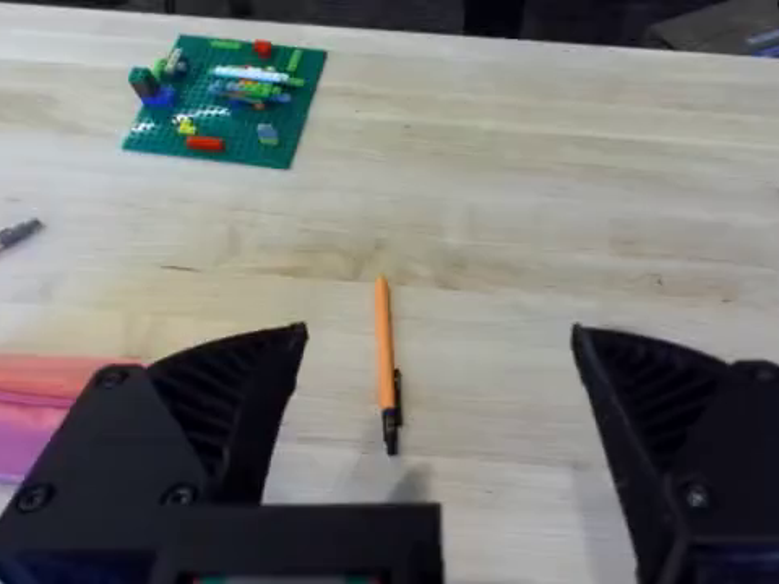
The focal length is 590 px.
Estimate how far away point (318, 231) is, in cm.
51.9
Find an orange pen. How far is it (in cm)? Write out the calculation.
Pixel: (388, 391)
Endpoints: (384, 279), (392, 454)
Span in pixels = √((392 − 384)² + (454 − 279)²) = 175 px
Real span ≈ 14.1 cm
Distance from the camera = focal length × real span ÷ span in pixels = 590 × 14.1 ÷ 175 = 47.5 cm
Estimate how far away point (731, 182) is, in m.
0.555
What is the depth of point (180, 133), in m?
0.565
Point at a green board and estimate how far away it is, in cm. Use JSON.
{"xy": [229, 122], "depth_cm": 57.3}
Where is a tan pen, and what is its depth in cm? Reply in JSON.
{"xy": [10, 236], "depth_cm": 50.2}
